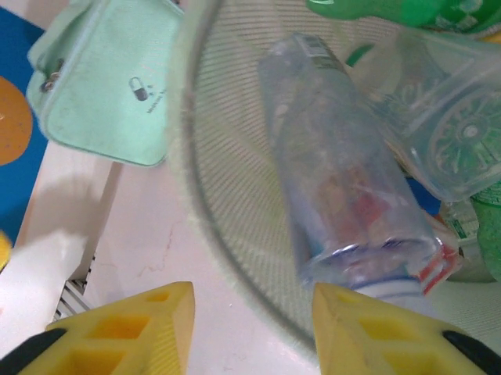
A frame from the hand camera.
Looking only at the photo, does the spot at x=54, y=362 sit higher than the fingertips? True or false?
false
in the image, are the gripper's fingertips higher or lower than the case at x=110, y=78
lower
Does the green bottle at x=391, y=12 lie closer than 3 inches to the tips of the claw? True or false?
false
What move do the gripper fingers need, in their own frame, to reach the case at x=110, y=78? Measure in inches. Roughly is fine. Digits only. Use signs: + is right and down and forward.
[-8, -1, +15]
